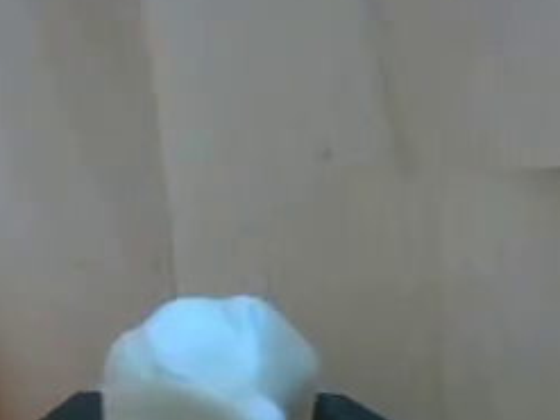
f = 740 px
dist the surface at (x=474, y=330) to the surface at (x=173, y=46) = 8.2 cm
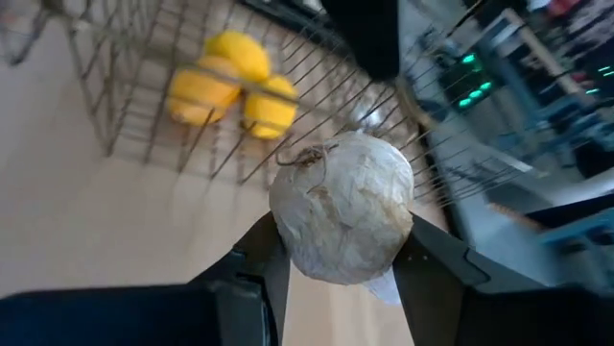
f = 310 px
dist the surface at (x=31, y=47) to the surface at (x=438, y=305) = 30.6 cm
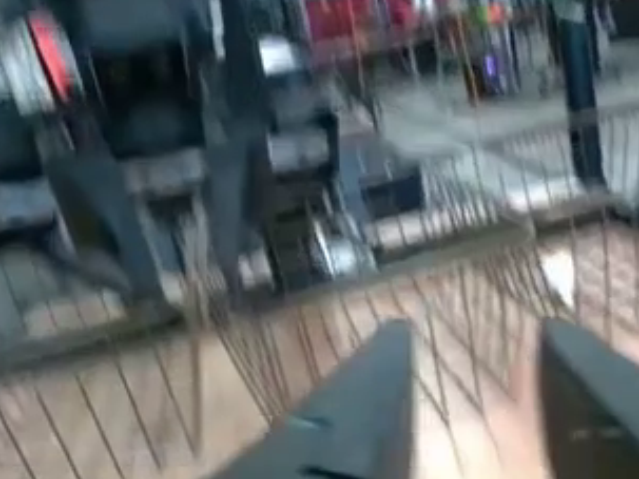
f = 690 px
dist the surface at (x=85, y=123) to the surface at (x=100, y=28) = 4.4 cm
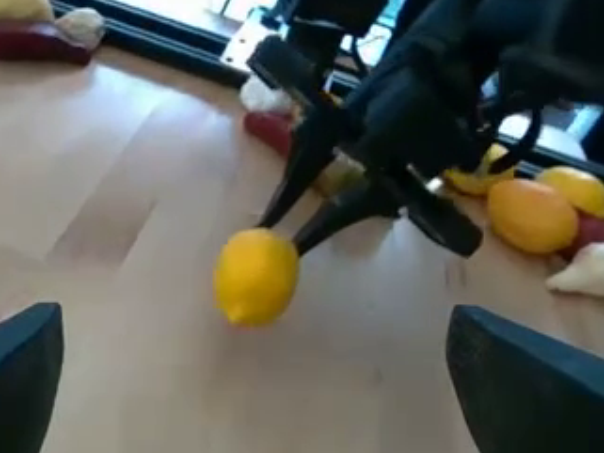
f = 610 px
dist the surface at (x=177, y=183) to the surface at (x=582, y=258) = 34.0 cm
